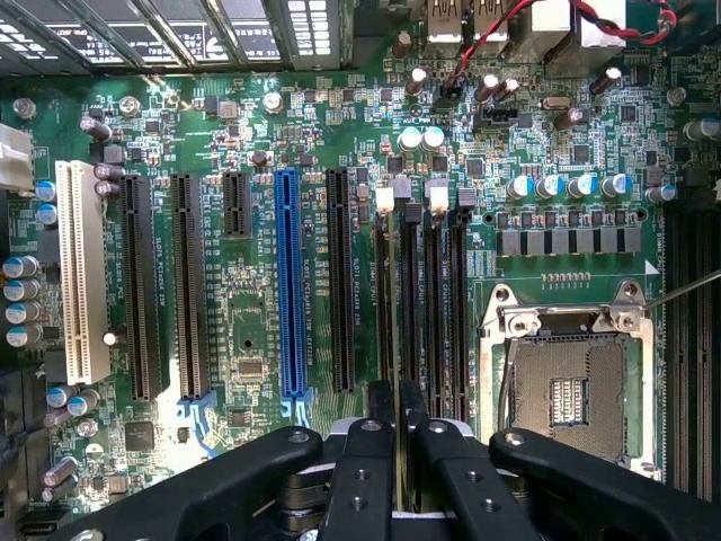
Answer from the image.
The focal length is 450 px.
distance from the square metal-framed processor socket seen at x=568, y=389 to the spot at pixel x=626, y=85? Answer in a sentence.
The 3D distance between the square metal-framed processor socket seen at x=568, y=389 and the spot at pixel x=626, y=85 comes to 13.3 cm.
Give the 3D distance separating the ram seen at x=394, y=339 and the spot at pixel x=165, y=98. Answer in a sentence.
From the ram seen at x=394, y=339 to the spot at pixel x=165, y=98 it is 13.8 cm.
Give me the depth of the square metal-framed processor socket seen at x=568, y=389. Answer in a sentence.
The distance between the lens and the square metal-framed processor socket seen at x=568, y=389 is 19.0 cm.
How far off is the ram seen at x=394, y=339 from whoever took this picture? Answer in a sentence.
The ram seen at x=394, y=339 is at a depth of 18.3 cm.
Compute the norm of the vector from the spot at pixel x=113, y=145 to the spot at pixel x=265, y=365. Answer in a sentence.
In the real scene, the spot at pixel x=113, y=145 and the spot at pixel x=265, y=365 are separated by 11.0 cm, point to point.
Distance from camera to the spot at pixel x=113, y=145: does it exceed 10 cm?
yes
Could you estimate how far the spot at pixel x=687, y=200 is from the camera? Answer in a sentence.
In camera coordinates, the spot at pixel x=687, y=200 has a depth of 18.3 cm.
